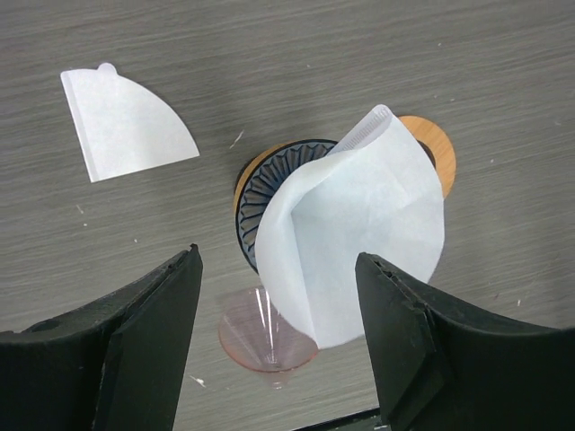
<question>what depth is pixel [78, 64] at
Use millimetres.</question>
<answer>359 millimetres</answer>
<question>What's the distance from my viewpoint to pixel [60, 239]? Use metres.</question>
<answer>0.38 metres</answer>
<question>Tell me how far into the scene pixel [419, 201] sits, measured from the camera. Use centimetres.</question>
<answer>19 centimetres</answer>
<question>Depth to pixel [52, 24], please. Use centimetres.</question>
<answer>35 centimetres</answer>
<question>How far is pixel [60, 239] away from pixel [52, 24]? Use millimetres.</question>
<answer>221 millimetres</answer>
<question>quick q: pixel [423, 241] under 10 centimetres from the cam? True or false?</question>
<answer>false</answer>
